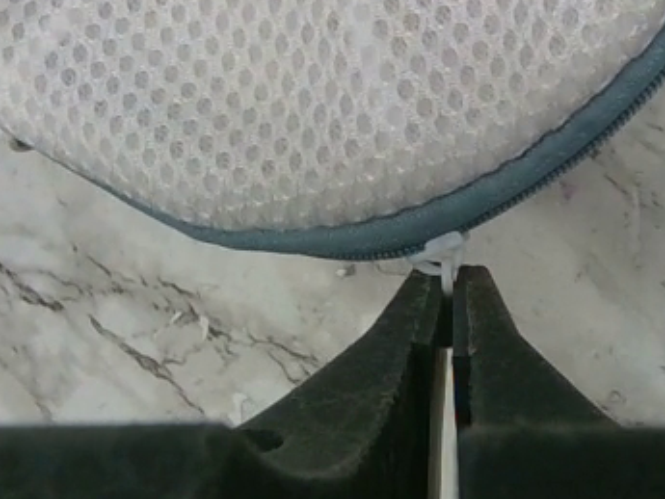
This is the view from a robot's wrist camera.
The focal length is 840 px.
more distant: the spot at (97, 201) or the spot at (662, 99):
The spot at (97, 201).
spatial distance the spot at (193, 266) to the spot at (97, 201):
4 cm.
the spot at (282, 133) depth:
13 cm.
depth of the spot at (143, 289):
26 cm.
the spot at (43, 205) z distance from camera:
28 cm.
